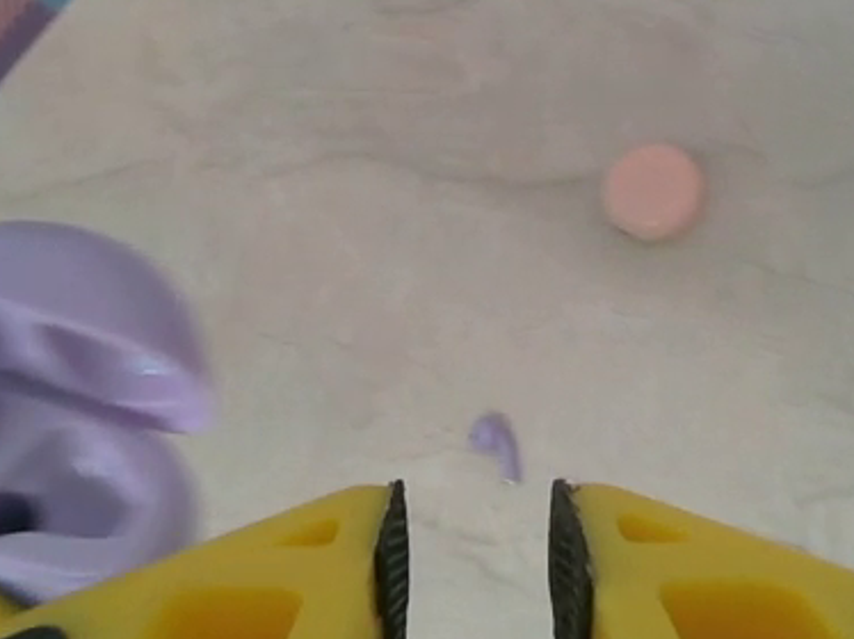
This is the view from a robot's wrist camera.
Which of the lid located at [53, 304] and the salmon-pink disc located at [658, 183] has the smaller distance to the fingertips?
the lid

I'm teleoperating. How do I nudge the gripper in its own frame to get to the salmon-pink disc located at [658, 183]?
right by 93 mm, down by 117 mm, forward by 327 mm

